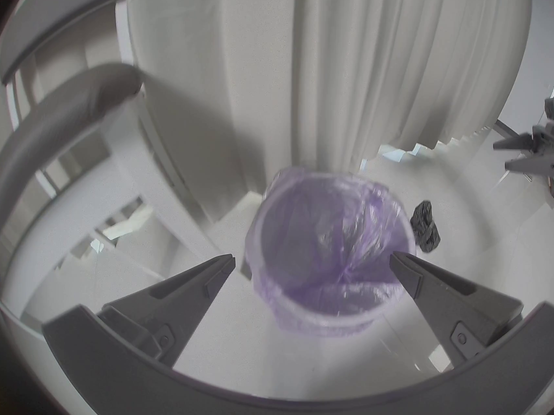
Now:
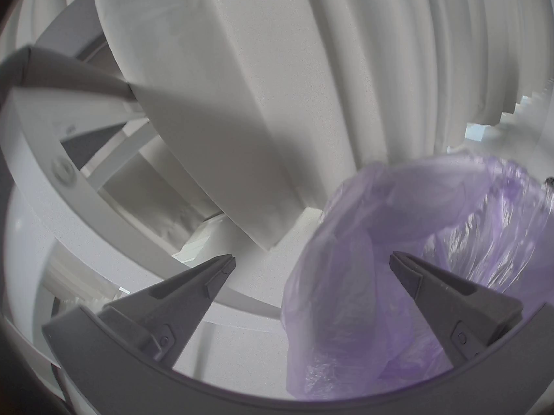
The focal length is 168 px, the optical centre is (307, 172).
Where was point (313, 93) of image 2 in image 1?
[274, 112]
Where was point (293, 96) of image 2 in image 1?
[259, 109]
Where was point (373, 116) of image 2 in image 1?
[312, 132]
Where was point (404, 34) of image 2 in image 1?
[347, 85]
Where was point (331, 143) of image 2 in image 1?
[278, 147]
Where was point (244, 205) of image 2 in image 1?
[203, 182]
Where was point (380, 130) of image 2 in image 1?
[314, 143]
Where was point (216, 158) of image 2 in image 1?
[191, 142]
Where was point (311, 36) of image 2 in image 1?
[283, 76]
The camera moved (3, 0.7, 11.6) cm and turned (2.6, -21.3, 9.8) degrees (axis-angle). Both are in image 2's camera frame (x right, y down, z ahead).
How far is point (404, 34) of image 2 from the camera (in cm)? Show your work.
Same point in image 1: (347, 85)
Lens distortion: too large to triangulate
Depth ≈ 18.9 cm
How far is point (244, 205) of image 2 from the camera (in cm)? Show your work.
Same point in image 1: (203, 182)
Lens distortion: too large to triangulate
Depth ≈ 30.8 cm
